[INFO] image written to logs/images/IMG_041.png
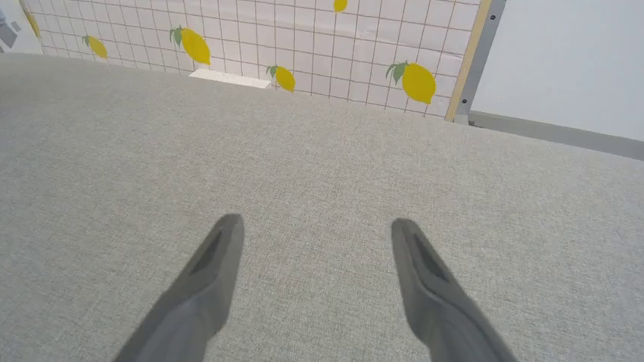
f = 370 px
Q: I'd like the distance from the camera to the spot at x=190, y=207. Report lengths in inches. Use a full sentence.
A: Along the camera's viewing axis, the spot at x=190, y=207 is 10.7 inches out.
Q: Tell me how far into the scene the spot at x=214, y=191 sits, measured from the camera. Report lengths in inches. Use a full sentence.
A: Along the camera's viewing axis, the spot at x=214, y=191 is 11.3 inches out.
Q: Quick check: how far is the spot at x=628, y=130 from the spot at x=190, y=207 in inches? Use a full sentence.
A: The distance of the spot at x=628, y=130 from the spot at x=190, y=207 is about 46.8 inches.
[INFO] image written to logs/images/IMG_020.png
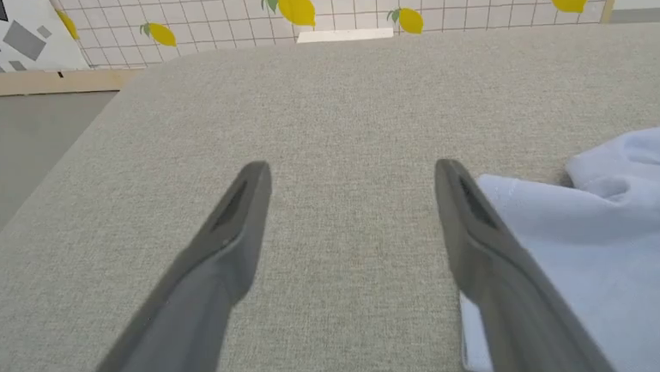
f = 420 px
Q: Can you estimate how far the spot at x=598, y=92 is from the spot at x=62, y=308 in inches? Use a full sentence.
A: Measured in 3D, the distance from the spot at x=62, y=308 to the spot at x=598, y=92 is 15.7 inches.
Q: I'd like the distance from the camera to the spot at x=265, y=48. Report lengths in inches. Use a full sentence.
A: The distance from the camera to the spot at x=265, y=48 is 18.4 inches.
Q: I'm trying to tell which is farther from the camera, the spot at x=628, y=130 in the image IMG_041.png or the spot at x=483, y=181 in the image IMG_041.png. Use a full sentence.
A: In terms of distance to the camera, between the spot at x=628, y=130 in the image IMG_041.png and the spot at x=483, y=181 in the image IMG_041.png the larger belongs to the spot at x=628, y=130 in the image IMG_041.png.
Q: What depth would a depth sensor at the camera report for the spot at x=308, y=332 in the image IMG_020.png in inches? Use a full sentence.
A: From where the picture was taken, the spot at x=308, y=332 in the image IMG_020.png is about 8.6 inches away.
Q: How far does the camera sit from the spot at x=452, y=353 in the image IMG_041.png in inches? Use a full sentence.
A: The range from the camera to the spot at x=452, y=353 in the image IMG_041.png is 2.8 inches.
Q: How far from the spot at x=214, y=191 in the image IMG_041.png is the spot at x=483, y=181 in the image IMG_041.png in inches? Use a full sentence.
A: Measured point to point, the spot at x=483, y=181 in the image IMG_041.png and the spot at x=214, y=191 in the image IMG_041.png are 9.0 inches apart.
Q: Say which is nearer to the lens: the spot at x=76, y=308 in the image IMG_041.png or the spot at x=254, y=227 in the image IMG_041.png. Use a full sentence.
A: Weighing the spot at x=76, y=308 in the image IMG_041.png against the spot at x=254, y=227 in the image IMG_041.png for camera distance, the nearer is the spot at x=76, y=308 in the image IMG_041.png.
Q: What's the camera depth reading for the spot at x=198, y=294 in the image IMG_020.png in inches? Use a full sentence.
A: The range from the camera to the spot at x=198, y=294 in the image IMG_020.png is 2.9 inches.
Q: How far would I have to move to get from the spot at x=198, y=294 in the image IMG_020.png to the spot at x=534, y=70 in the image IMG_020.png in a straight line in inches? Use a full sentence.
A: The straight-line distance between the spot at x=198, y=294 in the image IMG_020.png and the spot at x=534, y=70 in the image IMG_020.png is 14.2 inches.
